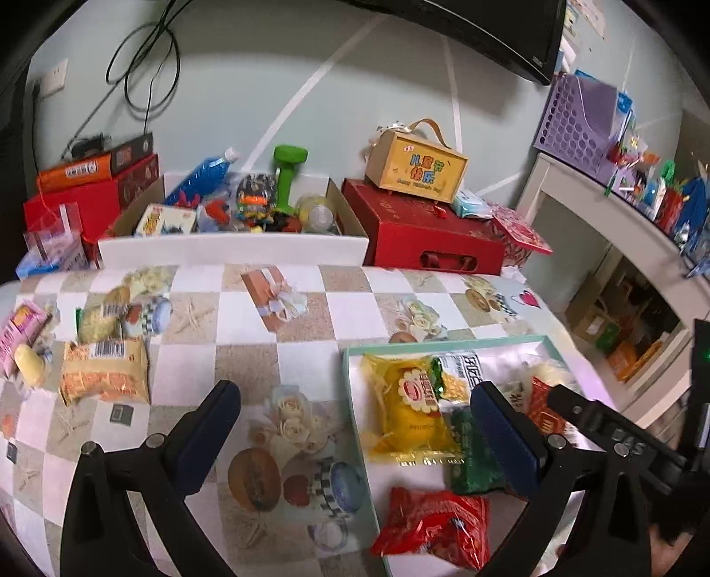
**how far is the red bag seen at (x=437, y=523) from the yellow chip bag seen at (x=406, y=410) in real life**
3.4 in

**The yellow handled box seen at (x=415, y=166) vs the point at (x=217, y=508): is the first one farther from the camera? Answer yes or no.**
yes

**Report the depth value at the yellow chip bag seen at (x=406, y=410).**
7.3 in

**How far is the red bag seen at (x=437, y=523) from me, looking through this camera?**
4.6 in

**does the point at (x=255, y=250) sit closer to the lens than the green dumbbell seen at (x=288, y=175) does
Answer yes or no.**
yes

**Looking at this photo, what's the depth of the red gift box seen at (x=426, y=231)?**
18.3 in

